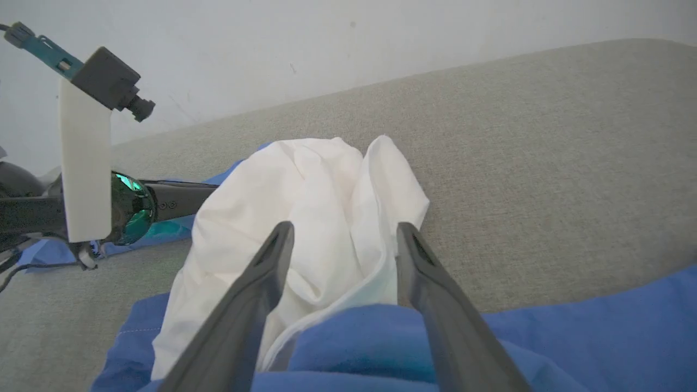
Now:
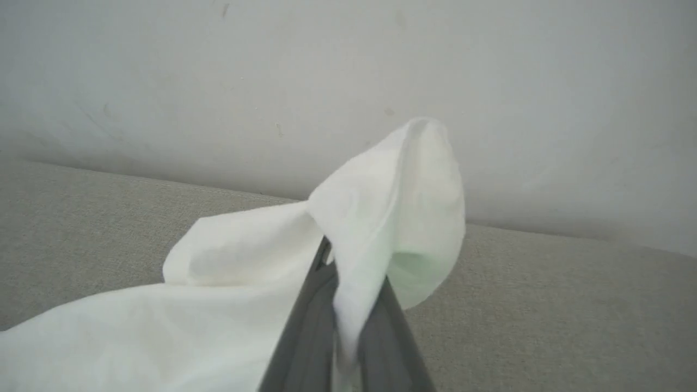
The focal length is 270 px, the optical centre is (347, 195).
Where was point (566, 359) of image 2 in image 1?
[490, 80]
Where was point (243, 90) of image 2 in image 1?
[260, 30]
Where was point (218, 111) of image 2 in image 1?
[249, 55]
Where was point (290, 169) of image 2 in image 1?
[304, 88]
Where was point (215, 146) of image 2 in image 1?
[253, 86]
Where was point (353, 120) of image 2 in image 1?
[329, 25]
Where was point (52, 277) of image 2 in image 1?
[180, 141]
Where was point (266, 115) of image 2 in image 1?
[277, 44]
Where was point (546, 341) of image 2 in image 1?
[476, 78]
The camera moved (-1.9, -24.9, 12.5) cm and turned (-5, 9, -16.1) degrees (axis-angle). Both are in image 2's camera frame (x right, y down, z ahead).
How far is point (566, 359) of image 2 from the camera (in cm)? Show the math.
Match in image 1: (490, 80)
Lens distortion: too large to triangulate
Estimated depth: about 20.5 cm
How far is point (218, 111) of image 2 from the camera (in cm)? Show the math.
Match in image 1: (249, 55)
Lens distortion: small
Without the rotation = (249, 55) rotated by (5, -9, 16.1) degrees = (244, -18)
Disparity in y = -18 - 111 = -129 px
Pixels from centre = -18 - 195 = -213 px
Depth = (focal length * move down - pixels from centre * move ahead) / disparity = (270 * (-24.9) - (-213) * 12.5) / (-129) = (-6723 - (-2662.5)) / (-129) = -4060.5 / (-129) = 31.5 cm
